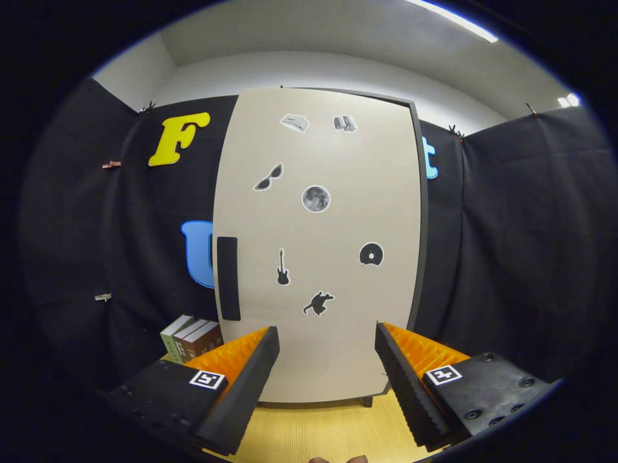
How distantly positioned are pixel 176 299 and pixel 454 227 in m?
1.219

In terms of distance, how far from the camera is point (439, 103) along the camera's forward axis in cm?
103.6

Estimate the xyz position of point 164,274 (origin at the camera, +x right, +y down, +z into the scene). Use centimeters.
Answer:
(-46.5, 15.0, 54.6)

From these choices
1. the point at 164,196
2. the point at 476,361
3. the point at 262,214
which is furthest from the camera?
the point at 164,196

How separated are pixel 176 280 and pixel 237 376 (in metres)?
0.627

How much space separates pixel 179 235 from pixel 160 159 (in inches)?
12.76

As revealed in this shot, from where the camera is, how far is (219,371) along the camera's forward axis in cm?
7.6

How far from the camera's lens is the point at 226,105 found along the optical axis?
58.3 centimetres

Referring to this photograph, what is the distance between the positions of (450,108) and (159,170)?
181.5 centimetres

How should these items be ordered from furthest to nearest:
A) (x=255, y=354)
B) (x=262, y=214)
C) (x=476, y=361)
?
(x=262, y=214) → (x=255, y=354) → (x=476, y=361)

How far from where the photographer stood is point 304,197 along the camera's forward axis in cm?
26.2

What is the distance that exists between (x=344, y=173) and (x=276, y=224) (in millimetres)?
117

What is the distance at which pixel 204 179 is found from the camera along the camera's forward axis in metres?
0.572

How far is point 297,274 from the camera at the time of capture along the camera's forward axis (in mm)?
260

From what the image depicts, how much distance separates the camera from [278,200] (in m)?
0.259

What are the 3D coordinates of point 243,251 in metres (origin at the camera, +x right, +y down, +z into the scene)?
(-0.082, 0.028, 0.253)

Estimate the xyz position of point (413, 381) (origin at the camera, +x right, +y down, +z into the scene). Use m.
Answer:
(0.045, 0.076, 0.061)

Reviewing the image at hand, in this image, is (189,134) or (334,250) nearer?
(334,250)

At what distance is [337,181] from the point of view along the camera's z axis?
0.266 m

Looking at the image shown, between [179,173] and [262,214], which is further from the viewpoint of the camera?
[179,173]

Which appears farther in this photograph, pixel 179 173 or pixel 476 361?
pixel 179 173

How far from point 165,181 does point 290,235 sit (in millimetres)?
582

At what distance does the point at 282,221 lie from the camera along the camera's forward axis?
0.259m
